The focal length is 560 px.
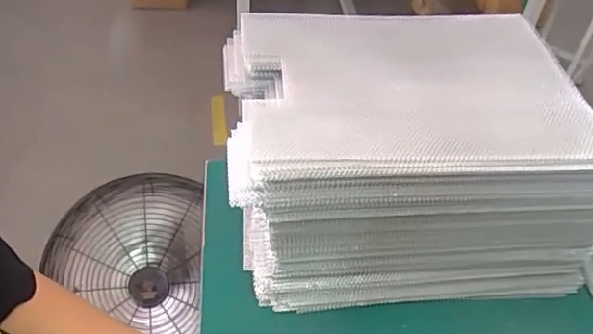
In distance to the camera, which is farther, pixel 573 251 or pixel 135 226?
pixel 135 226

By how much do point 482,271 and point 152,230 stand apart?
74.3 centimetres

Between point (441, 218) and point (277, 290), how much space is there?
0.177m

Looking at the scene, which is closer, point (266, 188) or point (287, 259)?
point (266, 188)

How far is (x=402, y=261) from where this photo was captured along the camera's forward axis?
55.0cm

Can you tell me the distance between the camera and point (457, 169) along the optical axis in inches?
19.05

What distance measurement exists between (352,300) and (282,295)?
0.073 meters

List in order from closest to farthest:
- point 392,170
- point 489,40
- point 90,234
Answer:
1. point 392,170
2. point 489,40
3. point 90,234

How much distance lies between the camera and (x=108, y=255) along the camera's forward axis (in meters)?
1.096

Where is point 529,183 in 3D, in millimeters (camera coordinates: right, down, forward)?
(205, 15, 498)

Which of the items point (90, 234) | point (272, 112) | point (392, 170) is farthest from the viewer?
point (90, 234)

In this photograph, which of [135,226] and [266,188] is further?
[135,226]

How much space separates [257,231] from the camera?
0.511 metres

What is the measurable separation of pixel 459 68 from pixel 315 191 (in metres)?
0.223

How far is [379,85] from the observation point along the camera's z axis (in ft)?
1.887

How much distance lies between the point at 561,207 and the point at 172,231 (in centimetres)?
79.3

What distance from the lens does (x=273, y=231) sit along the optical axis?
50.7cm

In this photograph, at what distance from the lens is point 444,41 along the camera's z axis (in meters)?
0.617

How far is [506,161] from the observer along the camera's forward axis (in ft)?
1.600

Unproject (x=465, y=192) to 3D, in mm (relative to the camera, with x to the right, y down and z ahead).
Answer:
(150, 22, 499)

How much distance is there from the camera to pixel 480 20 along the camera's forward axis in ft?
2.159

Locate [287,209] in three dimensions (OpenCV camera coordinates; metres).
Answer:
(-0.008, 0.037, 0.489)

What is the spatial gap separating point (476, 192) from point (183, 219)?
0.745 meters
